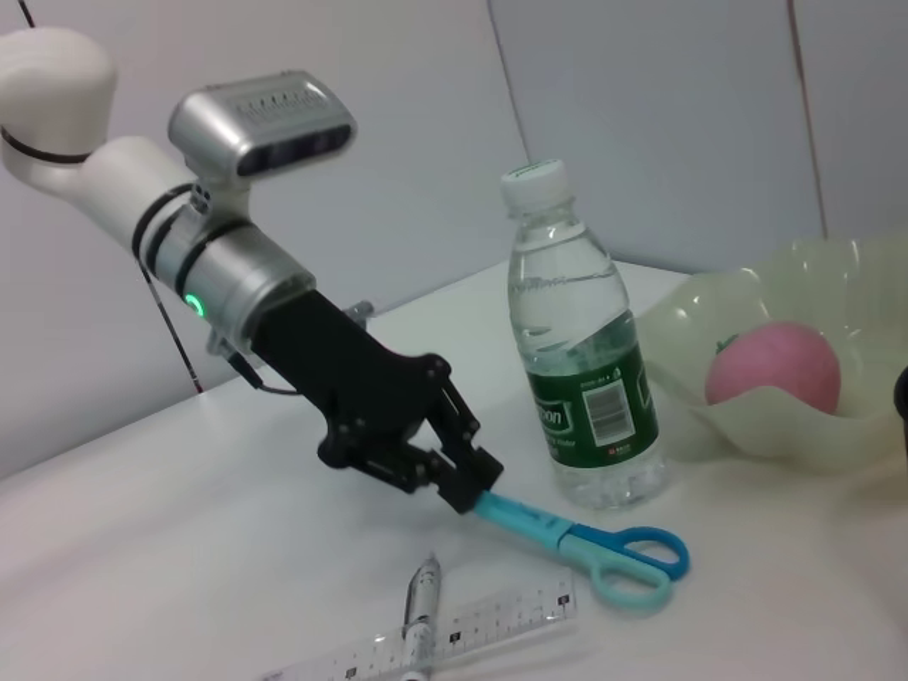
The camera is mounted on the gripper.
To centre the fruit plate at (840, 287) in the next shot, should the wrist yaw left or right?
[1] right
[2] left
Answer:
1
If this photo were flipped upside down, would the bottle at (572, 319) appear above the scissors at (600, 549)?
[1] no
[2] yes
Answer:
1
